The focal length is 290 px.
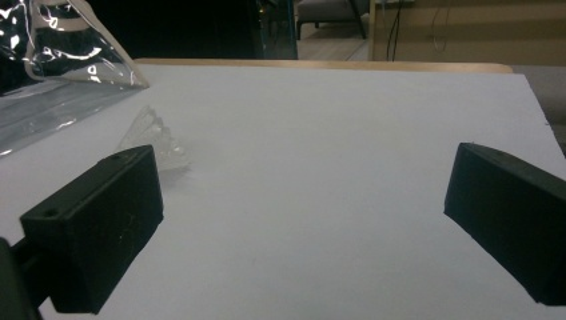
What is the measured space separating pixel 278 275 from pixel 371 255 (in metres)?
0.055

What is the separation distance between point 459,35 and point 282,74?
1.160 meters

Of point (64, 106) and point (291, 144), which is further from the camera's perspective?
point (64, 106)

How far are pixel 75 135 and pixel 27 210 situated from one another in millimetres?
139

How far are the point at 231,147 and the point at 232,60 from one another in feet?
1.254

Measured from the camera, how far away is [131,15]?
3.996ft

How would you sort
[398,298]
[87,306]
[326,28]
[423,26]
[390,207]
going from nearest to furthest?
[87,306]
[398,298]
[390,207]
[423,26]
[326,28]

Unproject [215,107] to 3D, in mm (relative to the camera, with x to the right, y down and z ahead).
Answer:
(-86, -68, 374)

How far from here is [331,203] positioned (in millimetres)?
208

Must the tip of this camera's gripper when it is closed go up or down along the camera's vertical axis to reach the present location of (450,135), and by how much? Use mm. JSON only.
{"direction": "up", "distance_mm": 28}

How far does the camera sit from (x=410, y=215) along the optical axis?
188 mm

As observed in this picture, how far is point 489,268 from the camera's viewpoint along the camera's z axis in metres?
0.152

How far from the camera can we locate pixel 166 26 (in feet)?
4.659

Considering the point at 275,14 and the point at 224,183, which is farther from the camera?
the point at 275,14

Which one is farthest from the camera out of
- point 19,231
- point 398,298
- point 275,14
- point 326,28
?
point 326,28

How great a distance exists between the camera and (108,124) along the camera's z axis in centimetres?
37.2

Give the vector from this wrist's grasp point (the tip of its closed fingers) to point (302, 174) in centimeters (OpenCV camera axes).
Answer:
(0.7, 0.5, 12.6)

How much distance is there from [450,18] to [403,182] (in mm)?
1326

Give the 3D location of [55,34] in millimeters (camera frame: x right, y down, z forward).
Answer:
(-385, -214, 488)

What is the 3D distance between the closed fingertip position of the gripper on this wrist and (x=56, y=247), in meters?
0.078

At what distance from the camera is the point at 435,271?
0.155 metres

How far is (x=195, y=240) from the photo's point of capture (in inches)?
7.71

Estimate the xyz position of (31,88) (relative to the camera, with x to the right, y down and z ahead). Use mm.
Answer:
(-454, -129, 521)

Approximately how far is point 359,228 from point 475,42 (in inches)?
54.65

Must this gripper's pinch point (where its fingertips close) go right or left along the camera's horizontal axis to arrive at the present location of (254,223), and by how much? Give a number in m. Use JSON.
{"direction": "left", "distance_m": 0.028}

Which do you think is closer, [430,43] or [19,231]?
[19,231]

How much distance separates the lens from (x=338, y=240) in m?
0.180
